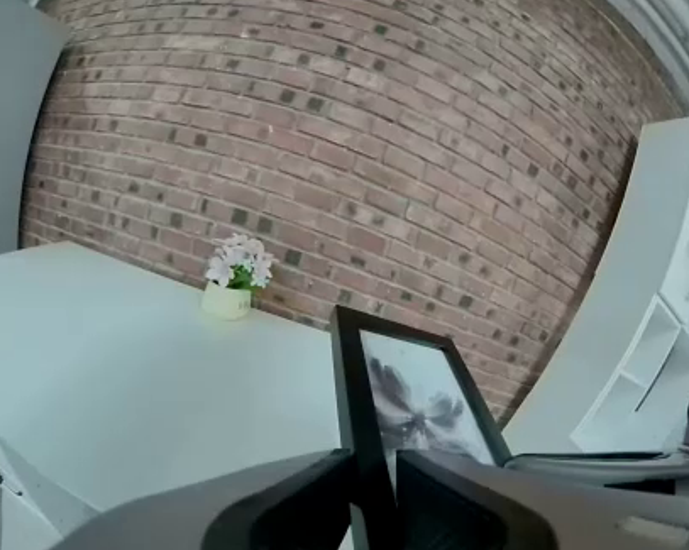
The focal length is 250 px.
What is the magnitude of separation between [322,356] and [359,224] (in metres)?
0.361

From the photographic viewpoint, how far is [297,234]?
0.703m

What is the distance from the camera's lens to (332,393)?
446mm

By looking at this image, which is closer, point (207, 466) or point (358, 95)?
point (207, 466)

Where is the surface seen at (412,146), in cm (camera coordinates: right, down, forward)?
(17.4, -35.2, 66.0)

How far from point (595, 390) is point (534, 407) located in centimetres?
24.2

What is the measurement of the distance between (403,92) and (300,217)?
0.441 metres

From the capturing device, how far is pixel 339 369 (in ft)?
0.423

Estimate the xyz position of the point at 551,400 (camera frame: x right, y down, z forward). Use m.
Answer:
(0.689, 0.392, 0.621)

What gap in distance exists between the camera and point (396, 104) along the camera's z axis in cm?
64.1

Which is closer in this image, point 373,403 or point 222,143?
point 373,403

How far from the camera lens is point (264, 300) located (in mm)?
734

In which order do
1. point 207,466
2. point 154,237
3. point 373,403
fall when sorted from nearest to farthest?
point 373,403 → point 207,466 → point 154,237

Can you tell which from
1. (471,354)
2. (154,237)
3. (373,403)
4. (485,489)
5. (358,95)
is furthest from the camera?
(471,354)

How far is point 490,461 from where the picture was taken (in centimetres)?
10.5

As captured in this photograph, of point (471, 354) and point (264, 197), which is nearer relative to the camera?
point (264, 197)

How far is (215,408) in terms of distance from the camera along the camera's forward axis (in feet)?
1.037

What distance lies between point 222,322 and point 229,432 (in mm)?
325

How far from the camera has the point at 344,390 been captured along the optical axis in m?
0.118

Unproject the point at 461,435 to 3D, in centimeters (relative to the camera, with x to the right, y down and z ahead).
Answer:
(6.5, 8.8, 11.5)

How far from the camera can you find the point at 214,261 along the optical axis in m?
0.525

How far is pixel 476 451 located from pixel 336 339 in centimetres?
10.5

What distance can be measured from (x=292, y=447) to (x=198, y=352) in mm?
255
